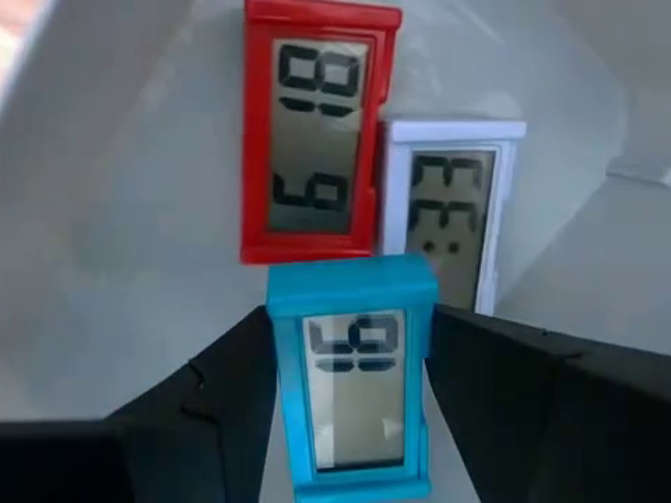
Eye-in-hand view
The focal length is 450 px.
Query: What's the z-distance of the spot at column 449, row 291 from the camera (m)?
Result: Roughly 0.126 m.
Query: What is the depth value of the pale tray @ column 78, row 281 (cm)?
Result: Roughly 12.7 cm.
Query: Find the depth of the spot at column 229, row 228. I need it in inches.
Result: Roughly 5.1 in.
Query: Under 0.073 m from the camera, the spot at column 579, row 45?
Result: No.
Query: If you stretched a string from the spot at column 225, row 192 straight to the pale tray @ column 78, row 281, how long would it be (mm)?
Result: Roughly 50 mm.
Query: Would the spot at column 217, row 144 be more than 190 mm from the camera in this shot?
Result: No.
